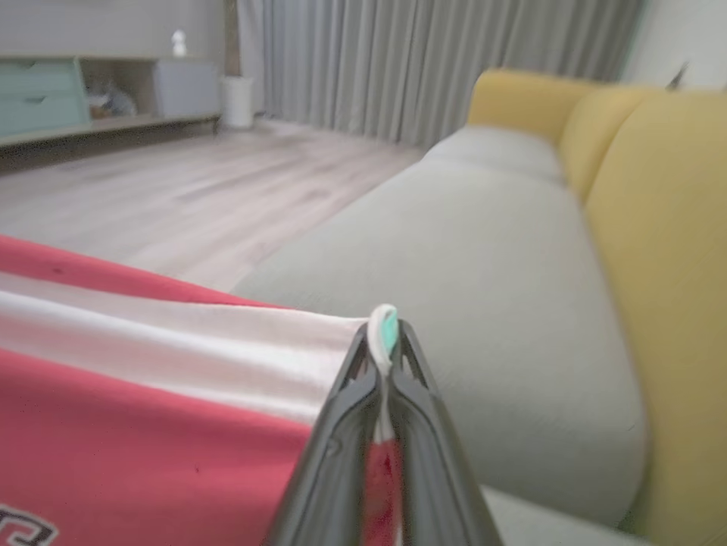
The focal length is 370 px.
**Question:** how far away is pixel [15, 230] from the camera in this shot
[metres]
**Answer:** 1.31 m

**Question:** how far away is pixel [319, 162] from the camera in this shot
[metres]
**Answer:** 2.48 m

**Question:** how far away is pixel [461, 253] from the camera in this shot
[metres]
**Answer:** 0.63 m

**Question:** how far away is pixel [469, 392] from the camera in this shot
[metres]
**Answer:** 0.40 m

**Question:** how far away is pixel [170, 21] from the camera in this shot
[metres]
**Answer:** 2.65 m

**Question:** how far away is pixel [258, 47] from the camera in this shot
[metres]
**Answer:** 3.54 m

